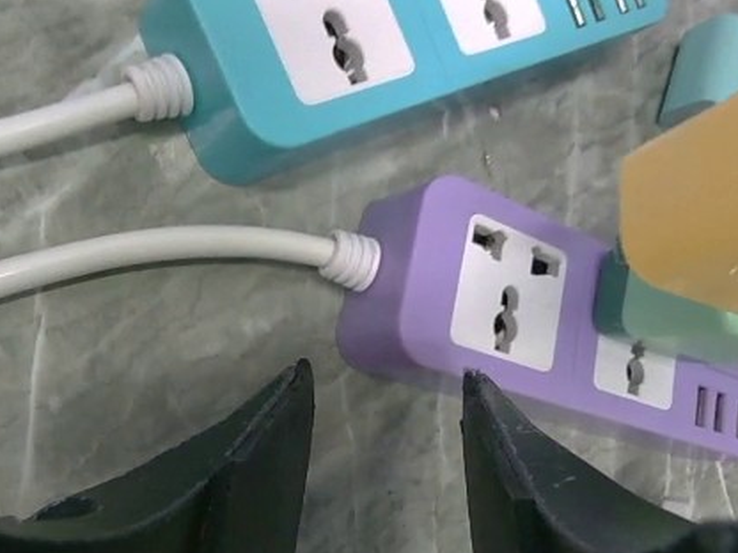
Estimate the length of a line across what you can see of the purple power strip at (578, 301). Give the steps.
Real span ≈ 4.9 cm
Edge pixels: (554, 408), (593, 239)
Apparent span = sqrt((593 - 554)^2 + (408 - 239)^2) = 173 px
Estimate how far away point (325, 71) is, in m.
0.154
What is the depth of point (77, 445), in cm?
14.7
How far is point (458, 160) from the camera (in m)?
0.211
